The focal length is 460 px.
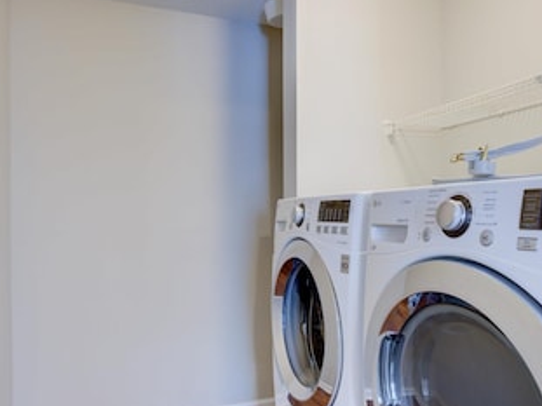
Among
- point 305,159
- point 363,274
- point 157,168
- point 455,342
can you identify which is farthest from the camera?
point 157,168

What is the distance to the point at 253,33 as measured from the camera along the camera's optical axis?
2602 millimetres

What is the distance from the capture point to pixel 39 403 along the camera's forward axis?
7.33 feet

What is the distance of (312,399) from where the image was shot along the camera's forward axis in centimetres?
120

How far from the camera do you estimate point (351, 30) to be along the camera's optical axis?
1932 mm

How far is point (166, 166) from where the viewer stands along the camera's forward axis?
8.05 feet

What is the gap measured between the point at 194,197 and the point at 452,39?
148 centimetres

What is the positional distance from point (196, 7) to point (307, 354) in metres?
1.86

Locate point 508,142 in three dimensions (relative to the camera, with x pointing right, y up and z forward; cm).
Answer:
(92, 23, 168)

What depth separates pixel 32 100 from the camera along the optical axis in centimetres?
229

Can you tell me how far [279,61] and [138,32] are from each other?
74cm

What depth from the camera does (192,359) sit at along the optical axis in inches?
95.8

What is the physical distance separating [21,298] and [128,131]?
0.93 meters

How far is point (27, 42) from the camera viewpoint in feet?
7.57

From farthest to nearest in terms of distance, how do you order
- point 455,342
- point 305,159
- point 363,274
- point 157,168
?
point 157,168
point 305,159
point 363,274
point 455,342

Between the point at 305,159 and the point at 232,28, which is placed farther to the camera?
the point at 232,28

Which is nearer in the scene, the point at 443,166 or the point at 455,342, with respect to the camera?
the point at 455,342

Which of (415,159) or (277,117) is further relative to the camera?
(277,117)

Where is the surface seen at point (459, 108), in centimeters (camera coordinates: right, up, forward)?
(78, 38, 181)

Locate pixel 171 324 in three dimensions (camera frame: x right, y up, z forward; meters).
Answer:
(-0.50, -0.65, 2.42)

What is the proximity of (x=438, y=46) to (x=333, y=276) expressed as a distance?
146cm

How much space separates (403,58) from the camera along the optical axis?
6.60 ft

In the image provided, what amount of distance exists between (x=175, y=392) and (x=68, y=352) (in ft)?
1.83
